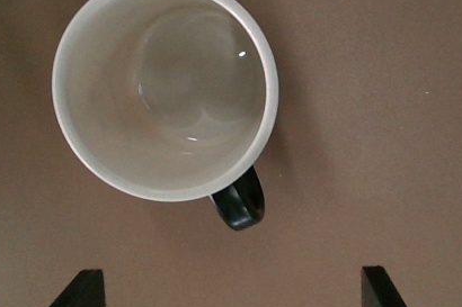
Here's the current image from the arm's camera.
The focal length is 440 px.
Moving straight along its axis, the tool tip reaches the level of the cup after 111 mm.
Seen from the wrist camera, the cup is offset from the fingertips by 47 mm left.
